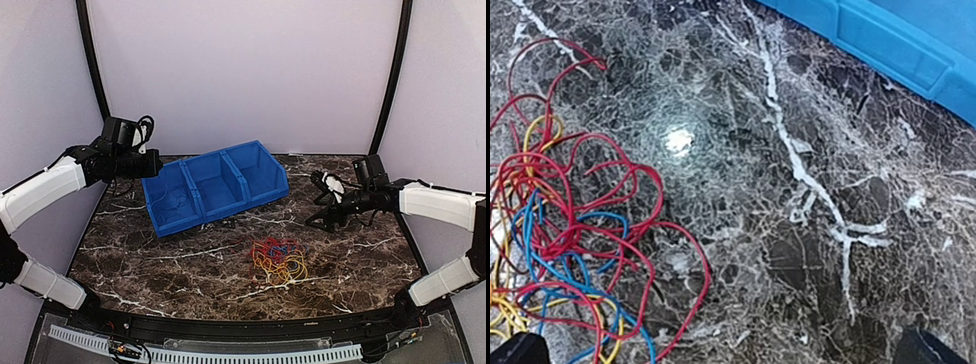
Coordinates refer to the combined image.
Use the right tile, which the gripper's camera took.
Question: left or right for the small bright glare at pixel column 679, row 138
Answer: left

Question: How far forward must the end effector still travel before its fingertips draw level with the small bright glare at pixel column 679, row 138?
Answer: 17.8 cm

